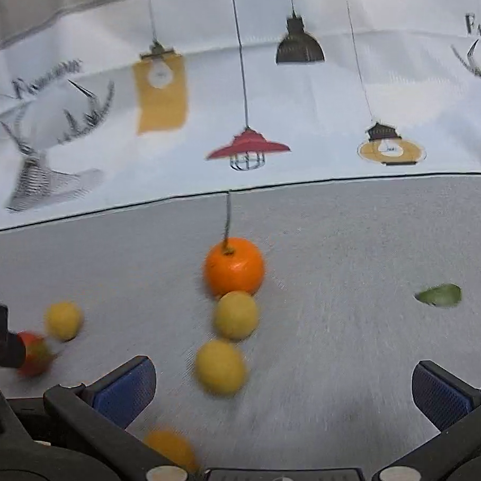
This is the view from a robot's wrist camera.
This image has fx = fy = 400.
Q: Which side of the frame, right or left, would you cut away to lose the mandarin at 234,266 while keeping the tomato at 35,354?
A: Right
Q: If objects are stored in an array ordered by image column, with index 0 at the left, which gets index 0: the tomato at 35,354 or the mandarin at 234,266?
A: The tomato
